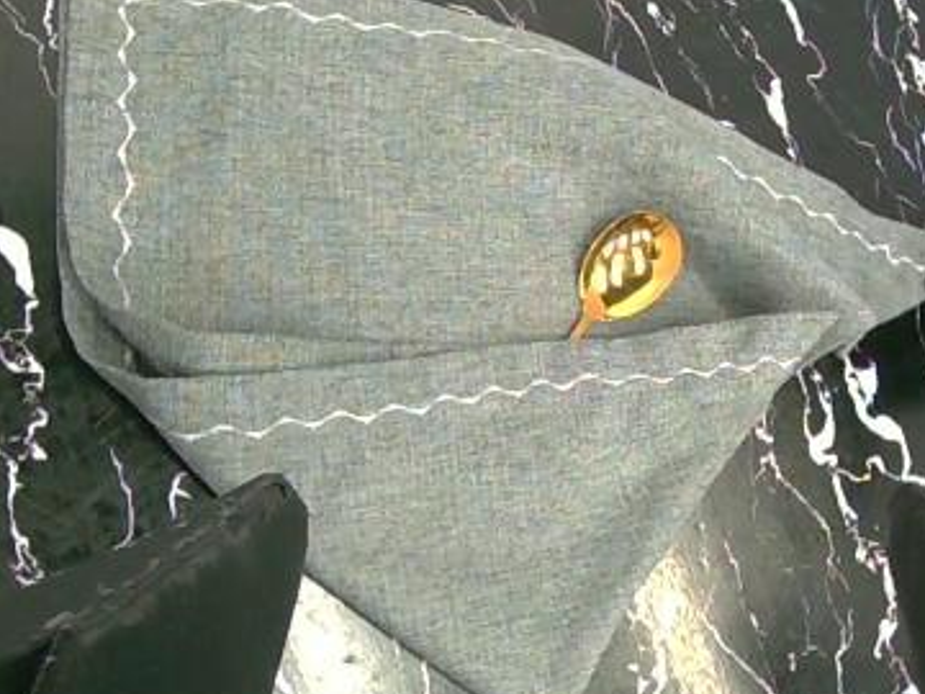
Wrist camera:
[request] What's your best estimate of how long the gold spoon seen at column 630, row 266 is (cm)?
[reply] Approx. 5.8 cm
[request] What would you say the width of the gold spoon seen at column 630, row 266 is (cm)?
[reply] Approx. 3.6 cm
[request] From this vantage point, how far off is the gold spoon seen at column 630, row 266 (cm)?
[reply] Approx. 45.3 cm
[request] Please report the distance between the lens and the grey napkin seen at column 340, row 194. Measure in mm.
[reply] Approx. 412 mm
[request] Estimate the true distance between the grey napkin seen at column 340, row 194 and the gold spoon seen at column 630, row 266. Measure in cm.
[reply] Approx. 12.9 cm
